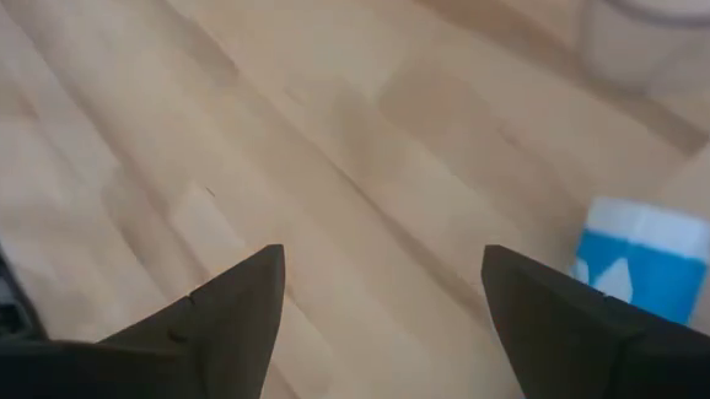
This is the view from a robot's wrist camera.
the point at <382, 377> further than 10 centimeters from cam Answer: Yes
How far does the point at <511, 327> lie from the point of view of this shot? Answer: ~9.2 centimeters
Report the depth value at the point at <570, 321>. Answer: ~7.2 centimeters
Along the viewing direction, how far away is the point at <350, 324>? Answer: ~26.0 centimeters
